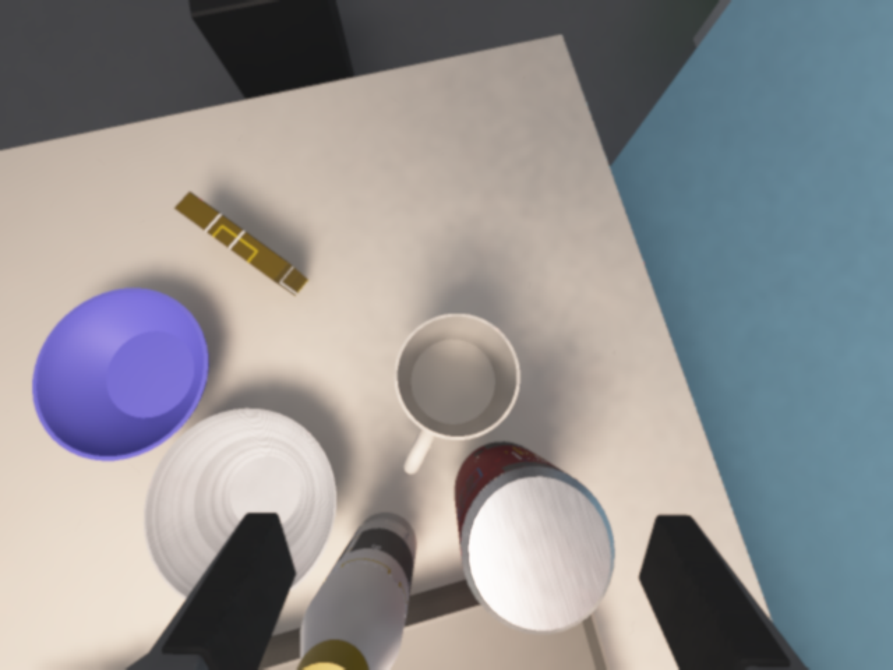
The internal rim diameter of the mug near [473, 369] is 6.9 cm.
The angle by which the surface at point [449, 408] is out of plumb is 90°.
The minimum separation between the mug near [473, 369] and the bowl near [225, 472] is 5.0 cm.
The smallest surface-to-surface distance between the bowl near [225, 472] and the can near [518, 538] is 7.9 cm.
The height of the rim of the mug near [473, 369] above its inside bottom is 8.3 cm.
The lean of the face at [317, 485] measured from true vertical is 47°.
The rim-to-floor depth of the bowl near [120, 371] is 2.7 cm.
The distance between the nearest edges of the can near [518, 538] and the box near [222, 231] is 19.0 cm.
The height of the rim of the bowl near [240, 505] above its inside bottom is 3.4 cm.
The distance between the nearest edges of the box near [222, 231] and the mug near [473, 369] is 11.1 cm.
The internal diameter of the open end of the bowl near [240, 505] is 12.3 cm.
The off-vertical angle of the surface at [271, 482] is 90°.
